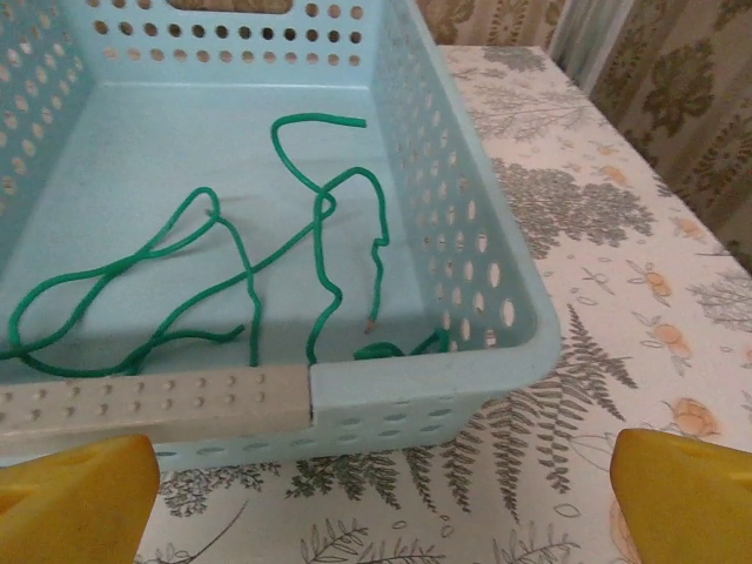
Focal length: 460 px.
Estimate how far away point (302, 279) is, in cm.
22.2
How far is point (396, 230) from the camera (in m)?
0.247
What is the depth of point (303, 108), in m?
0.315
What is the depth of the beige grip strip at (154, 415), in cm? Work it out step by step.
Real span ≈ 1.4 cm
Edges: (151, 376), (156, 441)
Span in the image = √((156 - 151)² + (441 - 376)²) = 65 px
Distance from the camera = focal length · real span / span in the image = 460 · 1.4 / 65 = 9.9 cm
